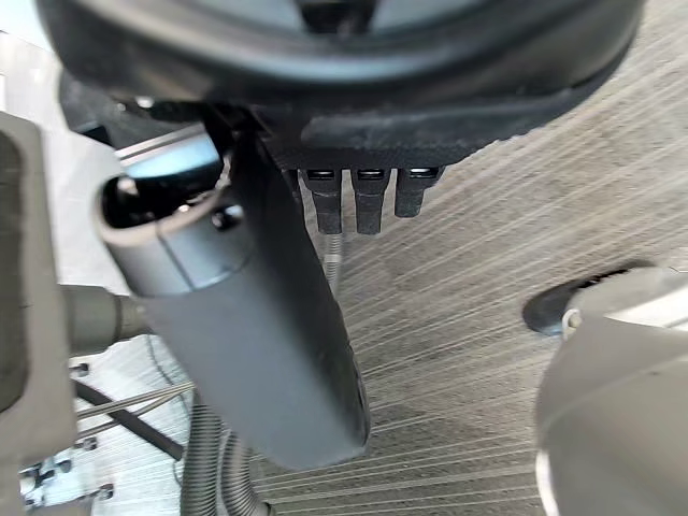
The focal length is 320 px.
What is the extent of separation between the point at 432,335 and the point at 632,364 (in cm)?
46.4

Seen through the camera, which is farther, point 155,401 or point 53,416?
point 155,401

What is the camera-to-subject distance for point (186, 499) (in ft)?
1.40

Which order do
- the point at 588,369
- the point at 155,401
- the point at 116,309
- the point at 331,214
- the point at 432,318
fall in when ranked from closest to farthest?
the point at 331,214, the point at 588,369, the point at 116,309, the point at 155,401, the point at 432,318

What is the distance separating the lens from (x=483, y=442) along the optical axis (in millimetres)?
608

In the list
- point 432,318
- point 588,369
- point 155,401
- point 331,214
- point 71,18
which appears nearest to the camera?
point 71,18

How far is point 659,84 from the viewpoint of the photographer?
0.49 meters

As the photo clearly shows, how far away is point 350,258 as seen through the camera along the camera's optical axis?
0.79m

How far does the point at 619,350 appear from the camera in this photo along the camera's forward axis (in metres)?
0.23

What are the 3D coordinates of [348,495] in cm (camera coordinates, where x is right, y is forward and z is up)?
(0.2, 75.6, -54.5)

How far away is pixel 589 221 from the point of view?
530mm

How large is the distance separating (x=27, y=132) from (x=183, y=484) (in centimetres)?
44.7

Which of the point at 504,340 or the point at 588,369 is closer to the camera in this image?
the point at 588,369

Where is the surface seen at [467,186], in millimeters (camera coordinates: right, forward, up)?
(235, 638, 150)

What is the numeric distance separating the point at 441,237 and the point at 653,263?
330mm

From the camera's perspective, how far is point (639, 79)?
19.85 inches

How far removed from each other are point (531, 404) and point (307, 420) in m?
0.64

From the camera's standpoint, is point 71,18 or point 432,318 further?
point 432,318

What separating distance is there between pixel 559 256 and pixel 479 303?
15.6 cm

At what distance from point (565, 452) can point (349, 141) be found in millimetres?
236

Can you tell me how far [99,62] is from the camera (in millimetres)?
43

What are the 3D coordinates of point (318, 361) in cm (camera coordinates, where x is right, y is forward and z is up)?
(-0.6, 6.6, -2.0)

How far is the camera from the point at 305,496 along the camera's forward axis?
2.692 feet
